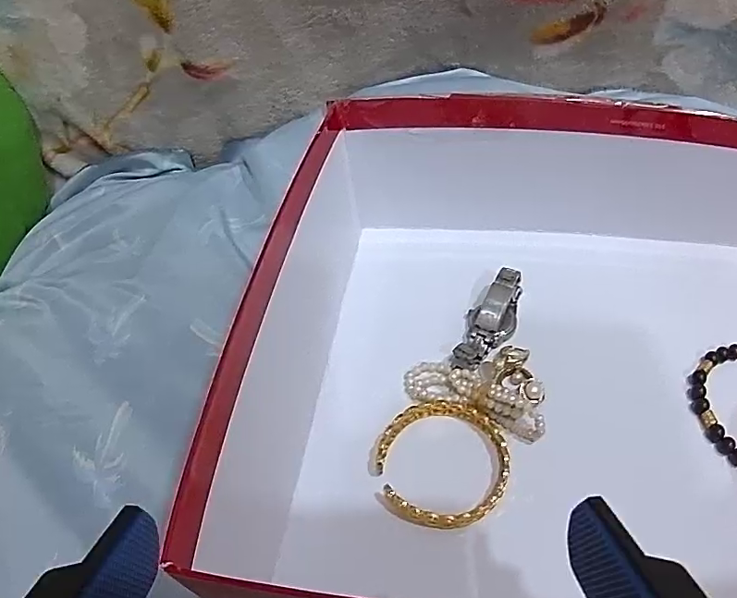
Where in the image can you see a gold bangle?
[445, 460]

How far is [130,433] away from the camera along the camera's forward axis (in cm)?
27.3

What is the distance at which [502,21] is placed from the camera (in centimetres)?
35.1

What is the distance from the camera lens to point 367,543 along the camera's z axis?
0.218m

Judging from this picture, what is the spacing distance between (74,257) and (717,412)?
0.419m

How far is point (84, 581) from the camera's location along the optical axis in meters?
0.073

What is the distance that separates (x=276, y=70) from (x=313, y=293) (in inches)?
8.49

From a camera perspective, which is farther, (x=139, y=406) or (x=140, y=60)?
(x=140, y=60)

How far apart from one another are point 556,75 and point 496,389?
10.10 inches

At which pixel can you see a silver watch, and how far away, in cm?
[494, 310], 28.0 cm

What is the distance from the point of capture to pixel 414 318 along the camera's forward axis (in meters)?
0.298

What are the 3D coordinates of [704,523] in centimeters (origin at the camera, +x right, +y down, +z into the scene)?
(14.5, 9.3, 20.0)

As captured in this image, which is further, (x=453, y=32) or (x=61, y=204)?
(x=61, y=204)

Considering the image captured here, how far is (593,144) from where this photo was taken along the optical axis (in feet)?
0.920

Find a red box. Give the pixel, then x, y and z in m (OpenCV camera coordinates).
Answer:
(267,266), at (-0.038, -0.012, 0.213)

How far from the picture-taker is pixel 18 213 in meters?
0.427

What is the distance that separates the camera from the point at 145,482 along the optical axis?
0.252 meters

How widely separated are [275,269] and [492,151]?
145 mm

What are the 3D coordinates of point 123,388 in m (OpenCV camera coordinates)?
(-0.137, 0.048, 0.295)
